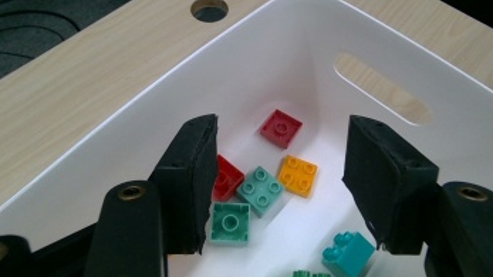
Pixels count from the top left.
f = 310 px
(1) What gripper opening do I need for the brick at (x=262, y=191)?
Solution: About 1.3 in
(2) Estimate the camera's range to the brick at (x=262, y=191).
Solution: About 10.7 in
